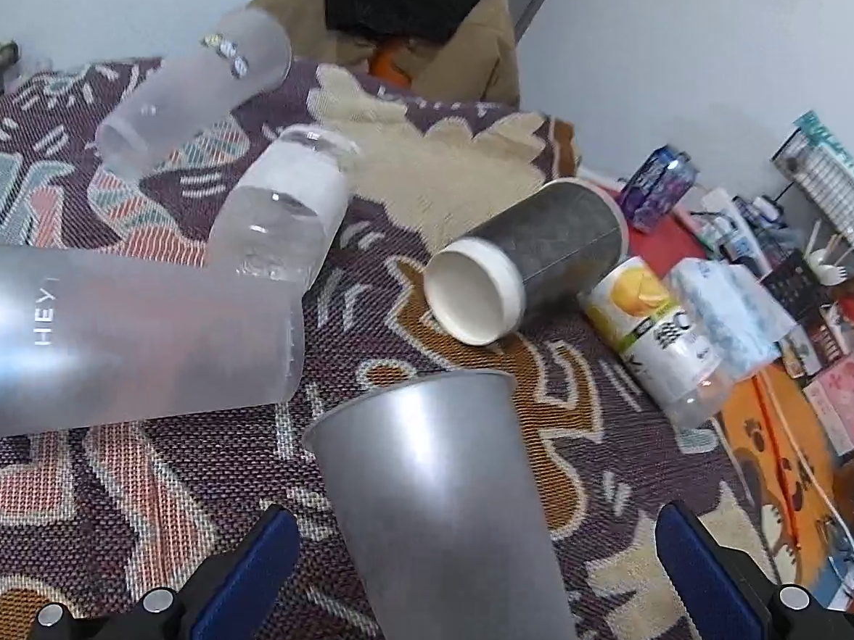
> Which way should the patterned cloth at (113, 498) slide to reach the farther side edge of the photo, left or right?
right
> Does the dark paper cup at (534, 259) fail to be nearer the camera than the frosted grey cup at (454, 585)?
yes
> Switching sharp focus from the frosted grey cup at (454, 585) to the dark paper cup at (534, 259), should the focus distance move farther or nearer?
farther
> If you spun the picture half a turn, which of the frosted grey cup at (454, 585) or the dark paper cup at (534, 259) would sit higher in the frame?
the frosted grey cup
